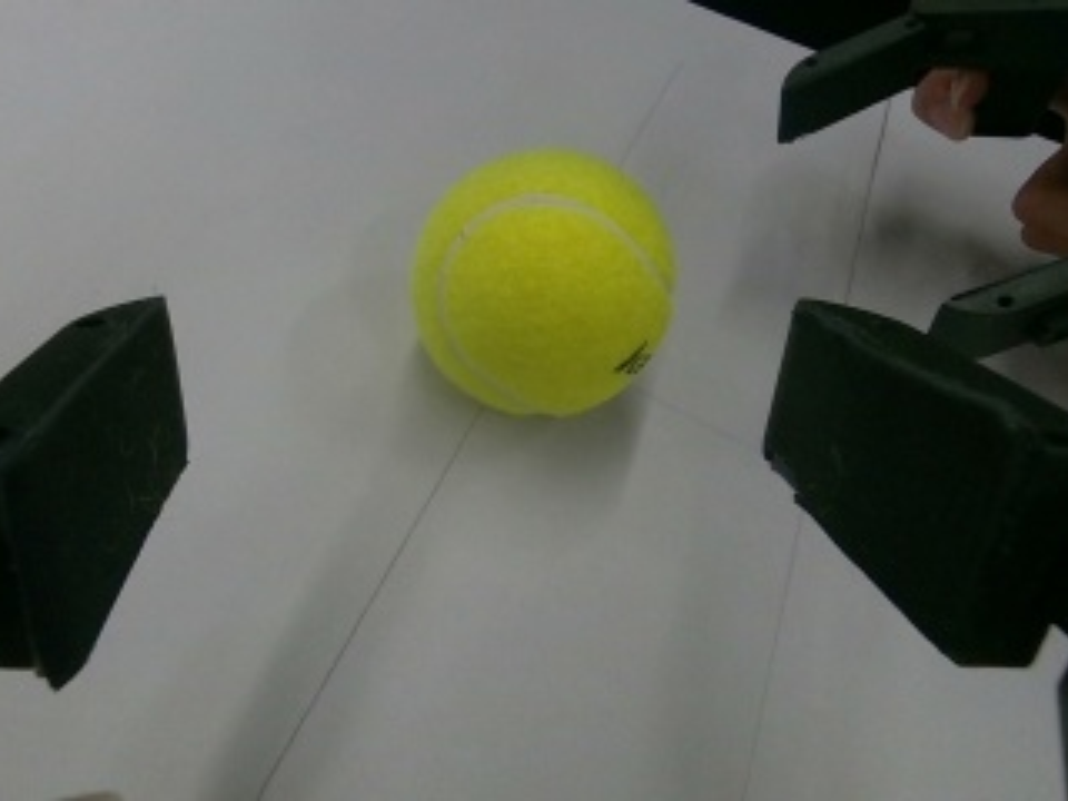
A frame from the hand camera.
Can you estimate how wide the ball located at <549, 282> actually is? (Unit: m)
Width-wise, the ball located at <549, 282> comes in at 0.060 meters.
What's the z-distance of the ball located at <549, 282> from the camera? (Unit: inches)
From where the picture was taken, the ball located at <549, 282> is about 6.1 inches away.
